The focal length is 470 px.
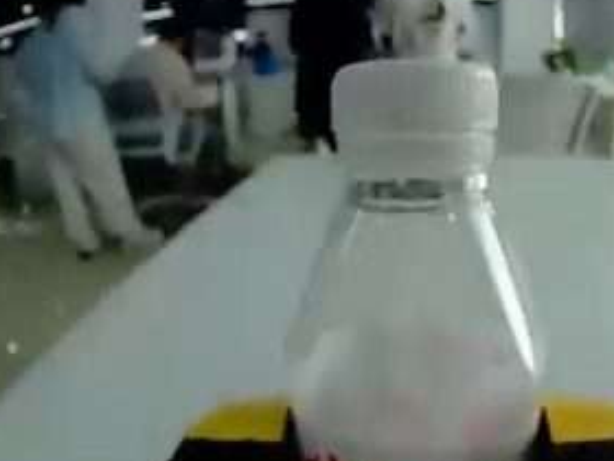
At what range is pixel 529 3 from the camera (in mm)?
4483

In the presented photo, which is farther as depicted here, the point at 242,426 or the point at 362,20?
the point at 362,20

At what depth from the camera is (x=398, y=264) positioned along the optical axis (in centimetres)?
7.9

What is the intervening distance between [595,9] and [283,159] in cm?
556.1

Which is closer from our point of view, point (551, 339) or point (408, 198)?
point (408, 198)

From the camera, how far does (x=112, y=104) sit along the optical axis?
239.7 cm

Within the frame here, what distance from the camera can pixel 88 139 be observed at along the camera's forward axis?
217.6cm

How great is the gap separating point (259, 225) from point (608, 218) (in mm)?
409

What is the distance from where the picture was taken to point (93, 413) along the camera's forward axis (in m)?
0.241

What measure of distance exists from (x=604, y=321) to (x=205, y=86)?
3132 millimetres

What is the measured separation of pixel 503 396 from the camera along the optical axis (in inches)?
2.90

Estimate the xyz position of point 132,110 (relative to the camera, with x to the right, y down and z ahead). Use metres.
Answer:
(-0.994, -0.632, 2.409)

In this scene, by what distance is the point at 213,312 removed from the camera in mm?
350

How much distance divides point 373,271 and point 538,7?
572.3 centimetres

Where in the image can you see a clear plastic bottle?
[415,367]

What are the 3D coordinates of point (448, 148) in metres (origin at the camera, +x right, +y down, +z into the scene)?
(0.024, -0.014, 0.075)

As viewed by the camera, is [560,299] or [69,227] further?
[69,227]

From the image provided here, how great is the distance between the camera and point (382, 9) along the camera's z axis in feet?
7.289
